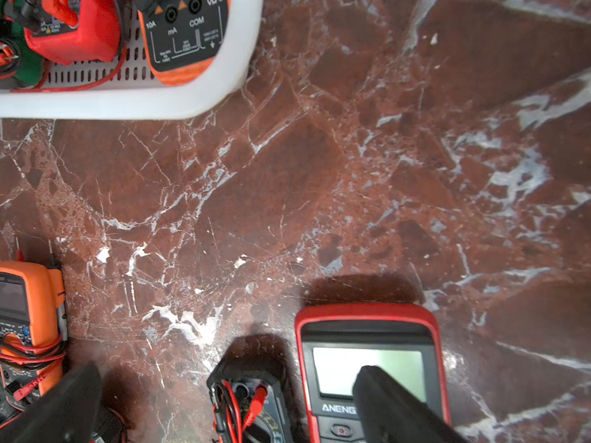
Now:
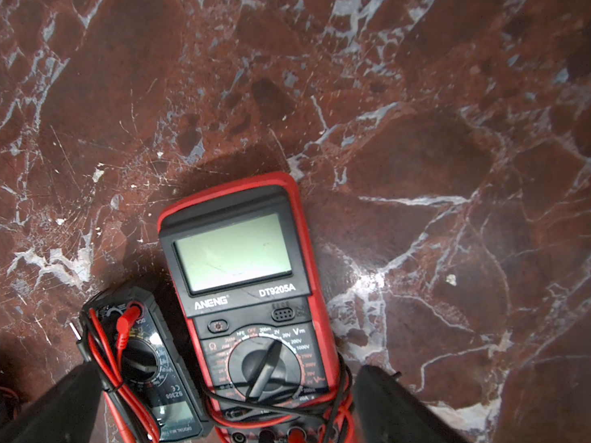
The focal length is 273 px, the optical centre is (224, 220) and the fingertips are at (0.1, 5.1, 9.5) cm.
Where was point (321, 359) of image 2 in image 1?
out of view
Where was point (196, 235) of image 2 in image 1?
[336, 348]
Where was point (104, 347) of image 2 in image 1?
[237, 422]
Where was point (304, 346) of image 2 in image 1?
out of view
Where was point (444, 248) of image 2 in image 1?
out of view
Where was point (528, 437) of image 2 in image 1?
out of view
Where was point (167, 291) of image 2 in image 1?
[286, 377]
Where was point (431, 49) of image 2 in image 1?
out of view
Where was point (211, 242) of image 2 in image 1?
[350, 358]
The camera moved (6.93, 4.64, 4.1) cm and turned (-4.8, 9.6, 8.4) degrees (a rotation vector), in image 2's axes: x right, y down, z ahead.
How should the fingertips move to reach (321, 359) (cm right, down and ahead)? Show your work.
Match in image 1: out of view, so can't triangulate
Depth by eye ≈ 16.1 cm
Right of the camera ≈ 5.7 cm
Down from the camera ≈ 7.7 cm
From the fingertips = (right, down, depth) − fingertips = (5.7, 7.7, 16.1) − (0.1, 5.1, 9.5) = (5.6, 2.6, 6.6) cm
Is that point where the fingertips would close? no
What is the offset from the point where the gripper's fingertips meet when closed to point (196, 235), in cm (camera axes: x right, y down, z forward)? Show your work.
Match in image 1: (336, 348)
Lens distortion: small
Without the rotation = (336, 348) rotated by (4.8, -9.6, -8.4) degrees = (297, 302)
Parallax in x = 297 − 196 = 101 px
Pixels from centre = 297 − 224 = 73 px
Depth = (focal length × move right − pixels from centre × move ahead) / parallax = (273 × 6.93 − 73 × 4.1) / 101 = (1891.89 − 299.3) / 101 = 1592.59 / 101 = 15.8 cm
Right of the camera = (x − centre x) × depth / focal length = (196 − 224) × 15.8 / 273 = -1.6 cm
Down from the camera = (y − centre y) × depth / focal length = (235 − 220) × 15.8 / 273 = 0.9 cm
From the fingertips = (right, down, depth) − fingertips = (-1.6, 0.9, 15.8) − (0.1, 5.1, 9.5) = (-1.7, -4.2, 6.3) cm
Is that point where the fingertips would close? no
